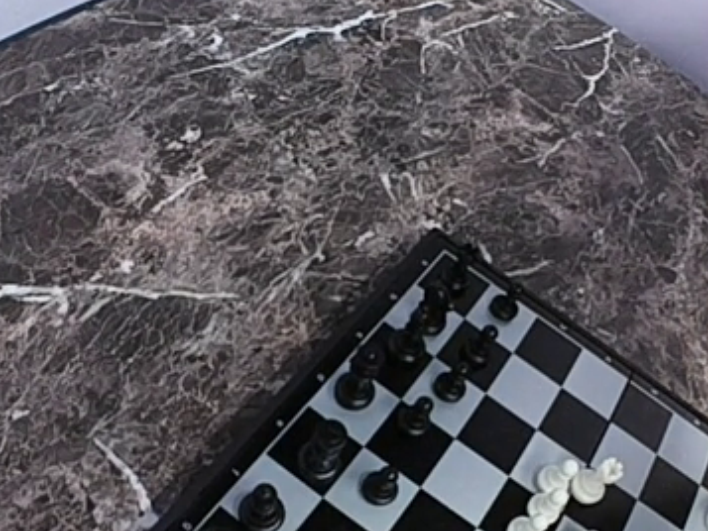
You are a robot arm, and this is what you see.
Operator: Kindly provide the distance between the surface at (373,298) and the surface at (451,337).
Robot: Best guess: 1.8 inches.
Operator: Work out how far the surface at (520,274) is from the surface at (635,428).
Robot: Just about 4.7 inches.
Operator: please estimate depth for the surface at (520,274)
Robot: About 16.1 inches from the camera.
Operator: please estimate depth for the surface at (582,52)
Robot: I'd estimate 23.4 inches.
